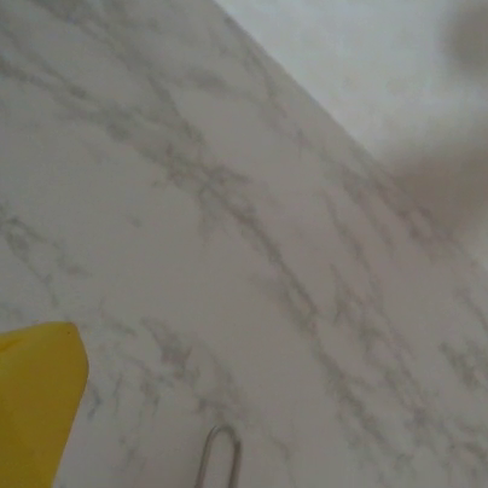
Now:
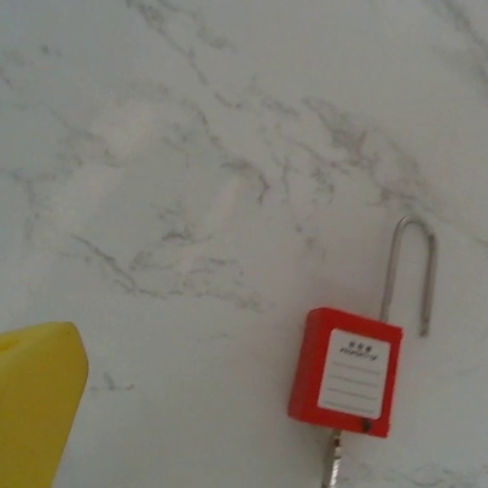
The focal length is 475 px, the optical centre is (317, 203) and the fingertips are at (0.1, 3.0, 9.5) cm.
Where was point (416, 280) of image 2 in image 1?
[221, 485]
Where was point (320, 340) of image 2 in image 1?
out of view
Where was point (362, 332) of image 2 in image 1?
out of view
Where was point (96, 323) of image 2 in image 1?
out of view
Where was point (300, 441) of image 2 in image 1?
out of view
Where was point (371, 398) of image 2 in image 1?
out of view
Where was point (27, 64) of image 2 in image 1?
out of view
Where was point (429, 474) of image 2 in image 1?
out of view
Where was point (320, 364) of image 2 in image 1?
out of view
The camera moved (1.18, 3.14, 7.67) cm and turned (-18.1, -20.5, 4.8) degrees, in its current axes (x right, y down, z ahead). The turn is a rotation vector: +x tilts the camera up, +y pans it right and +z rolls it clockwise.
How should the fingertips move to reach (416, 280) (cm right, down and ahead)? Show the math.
Match in image 1: (221, 485)
Lens distortion: small, but the point shifts too little to triangulate reliably
Depth by eye ≈ 23.5 cm
Right of the camera = (x - centre x) · depth / focal length = (416 - 317) · 23.5 / 475 = 4.9 cm
Down from the camera = (y - centre y) · depth / focal length = (280 - 203) · 23.5 / 475 = 3.8 cm
Offset = (right, down, depth) - fingertips = (4.9, 3.8, 23.5) - (0.1, 3.0, 9.5) = (4.8, 0.8, 14.0) cm
Would the fingertips close on that exact spot? no
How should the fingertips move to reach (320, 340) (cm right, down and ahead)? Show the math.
Match in image 1: out of view, so can't triangulate
Depth by eye ≈ 19.0 cm
Right of the camera = (x - centre x) · depth / focal length = (320 - 317) · 19.0 / 475 = 0.1 cm
Down from the camera = (y - centre y) · depth / focal length = (340 - 203) · 19.0 / 475 = 5.5 cm
Offset = (right, down, depth) - fingertips = (0.1, 5.5, 19.0) - (0.1, 3.0, 9.5) = (0.0, 2.5, 9.5) cm
Would the fingertips close on that exact spot? no
